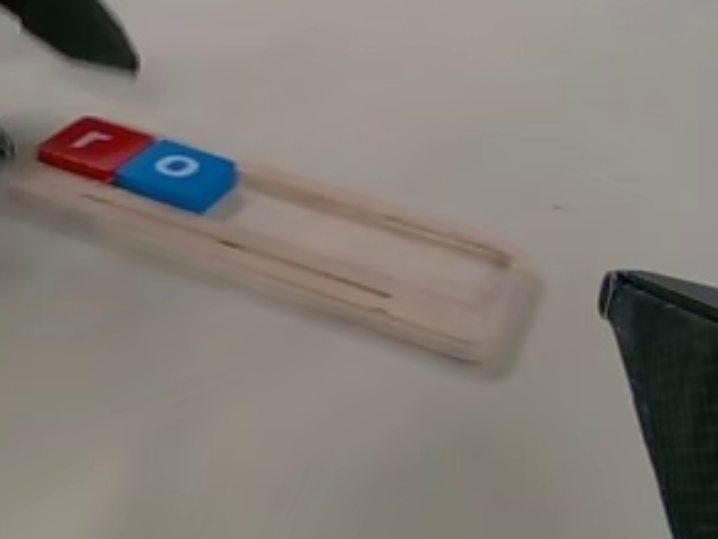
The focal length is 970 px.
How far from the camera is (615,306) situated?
0.111 metres

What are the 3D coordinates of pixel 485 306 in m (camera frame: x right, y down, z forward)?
(0.039, 0.012, 0.318)

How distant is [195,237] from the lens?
1.066ft

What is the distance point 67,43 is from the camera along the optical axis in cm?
38.1

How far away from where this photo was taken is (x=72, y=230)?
0.322 metres

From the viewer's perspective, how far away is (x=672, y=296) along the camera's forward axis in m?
0.098

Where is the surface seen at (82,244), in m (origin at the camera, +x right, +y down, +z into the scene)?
(-0.092, -0.008, 0.316)

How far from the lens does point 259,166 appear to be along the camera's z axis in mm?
375

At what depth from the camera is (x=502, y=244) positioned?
351 millimetres

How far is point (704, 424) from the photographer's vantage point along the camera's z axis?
8.9 centimetres

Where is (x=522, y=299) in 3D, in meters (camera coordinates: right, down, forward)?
(0.052, 0.010, 0.326)

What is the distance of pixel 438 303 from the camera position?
31.6cm
